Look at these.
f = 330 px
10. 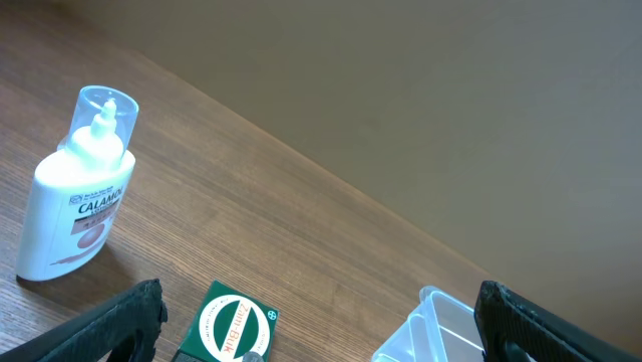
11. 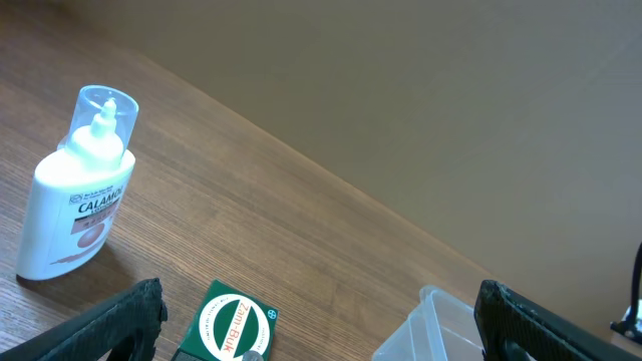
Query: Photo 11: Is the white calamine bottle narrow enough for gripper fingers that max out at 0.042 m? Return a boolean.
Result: False
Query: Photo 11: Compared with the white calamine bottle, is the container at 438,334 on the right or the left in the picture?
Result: right
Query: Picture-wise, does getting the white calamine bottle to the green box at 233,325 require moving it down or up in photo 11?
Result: down
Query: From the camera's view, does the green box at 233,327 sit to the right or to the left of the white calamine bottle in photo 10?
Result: right
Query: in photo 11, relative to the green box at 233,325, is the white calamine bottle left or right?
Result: left
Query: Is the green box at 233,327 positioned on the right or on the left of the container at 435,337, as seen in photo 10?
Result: left
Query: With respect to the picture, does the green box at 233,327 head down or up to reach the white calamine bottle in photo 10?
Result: up
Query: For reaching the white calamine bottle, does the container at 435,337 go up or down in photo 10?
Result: up
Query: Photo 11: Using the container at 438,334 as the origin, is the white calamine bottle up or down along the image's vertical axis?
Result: up
